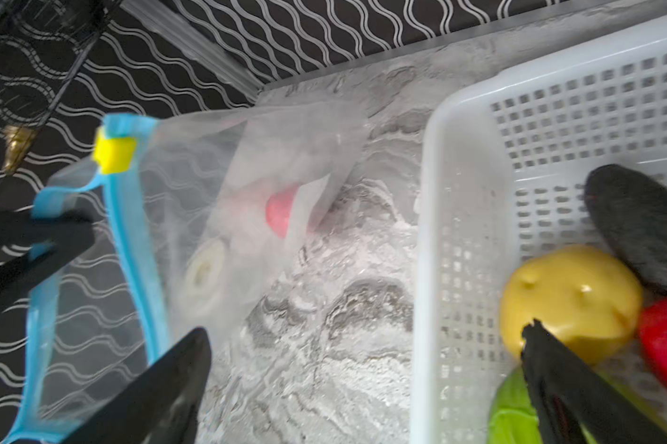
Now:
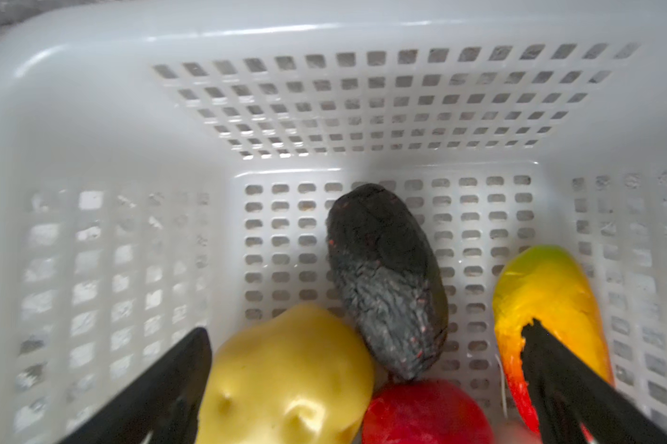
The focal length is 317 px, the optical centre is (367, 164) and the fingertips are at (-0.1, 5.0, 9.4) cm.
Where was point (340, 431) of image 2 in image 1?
[617, 311]
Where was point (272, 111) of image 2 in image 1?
[542, 125]
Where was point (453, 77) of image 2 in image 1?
out of view
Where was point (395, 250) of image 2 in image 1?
[643, 190]
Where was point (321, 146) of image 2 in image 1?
[571, 152]
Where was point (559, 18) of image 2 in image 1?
out of view
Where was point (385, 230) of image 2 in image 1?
[632, 181]
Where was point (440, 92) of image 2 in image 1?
out of view
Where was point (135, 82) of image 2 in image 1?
[481, 115]
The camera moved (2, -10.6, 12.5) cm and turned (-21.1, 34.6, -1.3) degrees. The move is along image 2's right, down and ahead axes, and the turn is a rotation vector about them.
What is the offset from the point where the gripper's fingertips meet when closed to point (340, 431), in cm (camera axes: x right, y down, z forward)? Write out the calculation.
Match in image 1: (617, 311)
Lens distortion: small
With the camera's turn undone = (617, 311) rotated by (21.1, -34.6, 1.3) degrees = (377, 169)
Shift in y = 169 - 431 = -262 px
Pixels from centre = 169 - 164 = 5 px
Depth = (focal length * move down - pixels from centre * move ahead) / shift = (317 * (-10.6) - 5 * 12.5) / (-262) = (-3360.2 - 62.5) / (-262) = -3422.7 / (-262) = 13.1 cm
Right of the camera ~ -1.1 cm
Down from the camera ~ 10.3 cm
From the fingertips = (right, down, depth) - fingertips = (-1.1, 10.3, 13.1) - (-0.1, 5.0, 9.4) = (-1.0, 5.3, 3.7) cm
Between the fingers? no
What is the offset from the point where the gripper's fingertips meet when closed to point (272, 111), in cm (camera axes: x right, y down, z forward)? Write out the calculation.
Match in image 1: (542, 125)
Lens distortion: small
With the camera's turn undone = (542, 125) rotated by (21.1, -34.6, 1.3) degrees = (342, 8)
Shift in y = 8 - 111 = -103 px
Pixels from centre = 8 - 164 = -156 px
Depth = (focal length * move down - pixels from centre * move ahead) / shift = (317 * (-10.6) - (-156) * 12.5) / (-103) = (-3360.2 - (-1950)) / (-103) = -1410.2 / (-103) = 13.7 cm
Right of the camera ~ -4.1 cm
Down from the camera ~ -2.1 cm
From the fingertips = (right, down, depth) - fingertips = (-4.1, -2.1, 13.7) - (-0.1, 5.0, 9.4) = (-4.0, -7.1, 4.3) cm
Between the fingers? no
